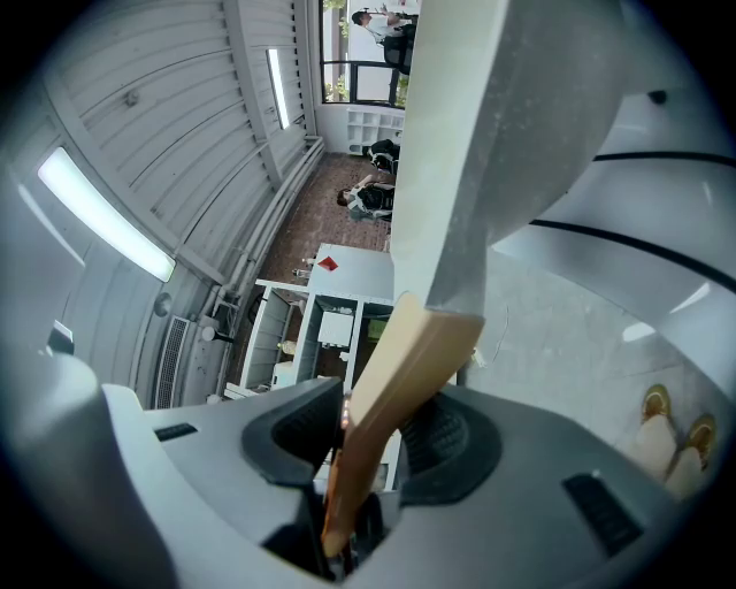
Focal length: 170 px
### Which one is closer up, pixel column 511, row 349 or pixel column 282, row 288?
pixel column 511, row 349

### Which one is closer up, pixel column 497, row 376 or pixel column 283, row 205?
pixel column 497, row 376

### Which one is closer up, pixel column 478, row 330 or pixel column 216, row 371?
pixel column 478, row 330

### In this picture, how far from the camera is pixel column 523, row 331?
81.8 centimeters

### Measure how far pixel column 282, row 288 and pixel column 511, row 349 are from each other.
179.1 centimeters

